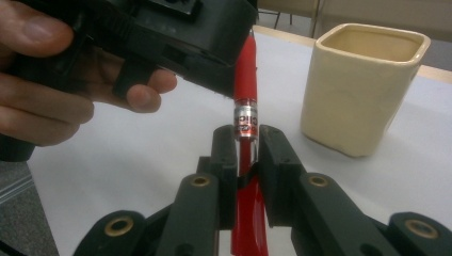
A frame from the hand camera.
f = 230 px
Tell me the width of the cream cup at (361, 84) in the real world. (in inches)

Something like 3.3 inches.

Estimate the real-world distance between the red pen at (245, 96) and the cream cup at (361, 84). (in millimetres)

Looks like 149 millimetres.

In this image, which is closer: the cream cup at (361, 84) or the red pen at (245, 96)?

Going with the red pen.

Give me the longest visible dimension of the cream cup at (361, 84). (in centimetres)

Best guess, 13.1 centimetres.

